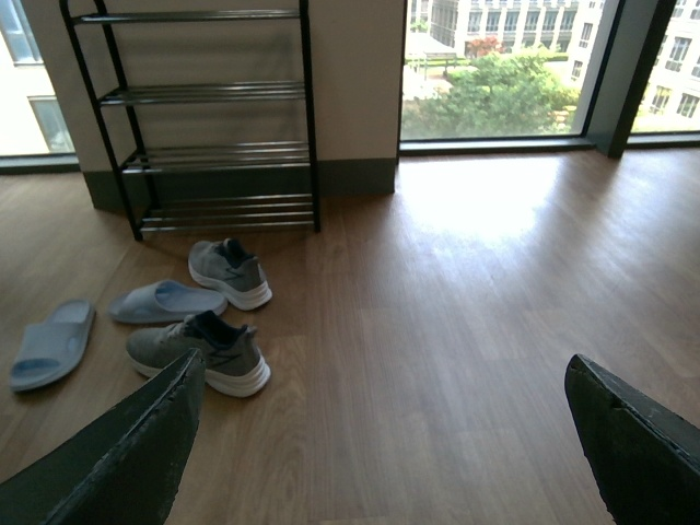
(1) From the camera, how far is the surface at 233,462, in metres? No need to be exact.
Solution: 0.6
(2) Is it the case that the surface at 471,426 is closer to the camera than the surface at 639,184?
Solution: yes
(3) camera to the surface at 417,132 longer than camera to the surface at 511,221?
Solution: yes
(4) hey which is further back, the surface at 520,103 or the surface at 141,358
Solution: surface at 520,103
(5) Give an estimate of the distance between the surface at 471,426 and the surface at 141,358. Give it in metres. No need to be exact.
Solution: 0.5
